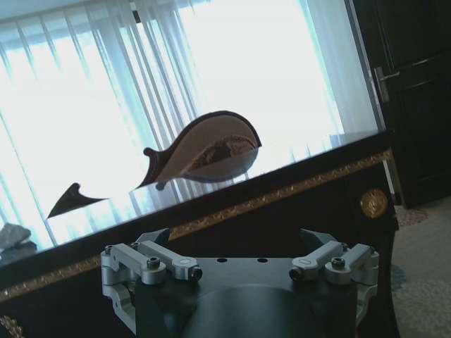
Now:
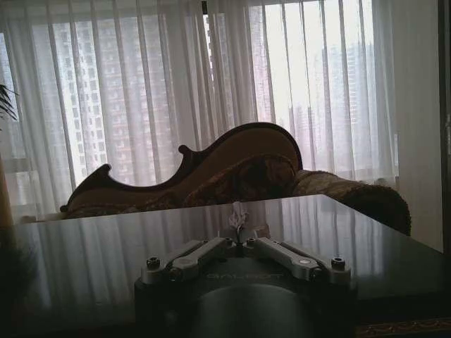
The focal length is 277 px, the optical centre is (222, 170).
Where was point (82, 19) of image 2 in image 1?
[13, 48]
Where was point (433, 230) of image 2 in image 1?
hidden
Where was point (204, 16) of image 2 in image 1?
[138, 25]
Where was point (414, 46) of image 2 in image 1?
[328, 19]
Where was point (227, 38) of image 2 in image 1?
[165, 42]
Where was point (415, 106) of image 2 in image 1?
[342, 70]
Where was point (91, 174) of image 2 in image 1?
[62, 196]
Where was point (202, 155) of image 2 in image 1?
[168, 153]
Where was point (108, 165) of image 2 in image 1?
[78, 184]
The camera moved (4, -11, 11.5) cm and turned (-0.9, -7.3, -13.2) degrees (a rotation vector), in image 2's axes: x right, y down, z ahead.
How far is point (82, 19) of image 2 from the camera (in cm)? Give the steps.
Match in image 1: (13, 48)
Lens distortion: small
With the camera's turn undone = (13, 48) rotated by (0.9, 7.3, 13.2) degrees = (93, 14)
Shift in x = 93 - 82 = 11 px
Pixels from centre = 93 - 222 = -129 px
Depth = (focal length * move right - pixels from centre * move ahead) / shift = (277 * 4 - (-129) * 11.5) / 11 = (1108 - (-1483.5)) / 11 = 2591.5 / 11 = 235.6 cm
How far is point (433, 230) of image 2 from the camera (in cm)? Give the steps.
Match in image 1: hidden, so can't triangulate
Estimated depth ≈ 181.5 cm
